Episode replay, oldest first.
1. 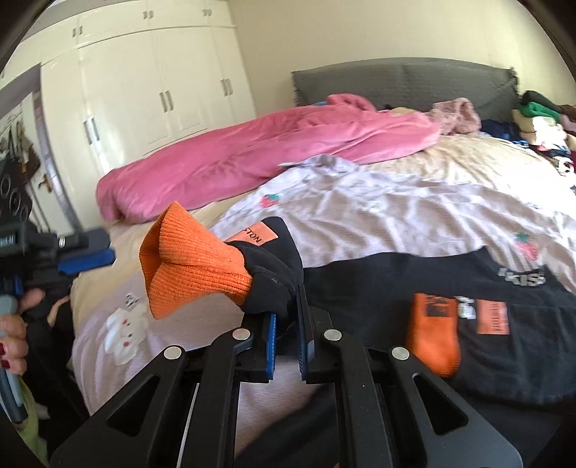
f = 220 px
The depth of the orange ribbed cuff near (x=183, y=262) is 8 centimeters.
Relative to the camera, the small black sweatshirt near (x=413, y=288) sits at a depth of 22 centimeters.
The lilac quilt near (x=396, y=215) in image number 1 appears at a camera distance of 35 centimeters.
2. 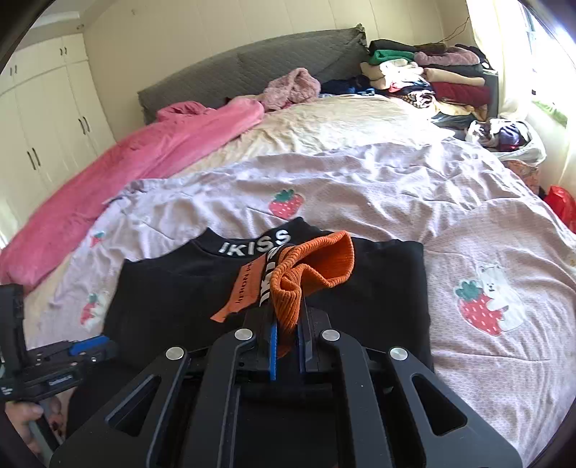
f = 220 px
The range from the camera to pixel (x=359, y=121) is 71 centimeters.
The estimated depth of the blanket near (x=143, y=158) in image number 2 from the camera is 67 centimeters.
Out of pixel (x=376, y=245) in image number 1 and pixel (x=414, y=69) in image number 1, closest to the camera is pixel (x=376, y=245) in image number 1.
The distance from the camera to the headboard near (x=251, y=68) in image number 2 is 143 centimeters.
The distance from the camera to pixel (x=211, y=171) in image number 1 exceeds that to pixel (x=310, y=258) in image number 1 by 42 centimeters.
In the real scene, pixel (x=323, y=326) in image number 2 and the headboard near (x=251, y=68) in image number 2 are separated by 199 centimeters, point to point.
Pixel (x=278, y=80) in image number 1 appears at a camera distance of 209 centimeters.
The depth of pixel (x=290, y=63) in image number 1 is 188 centimeters.
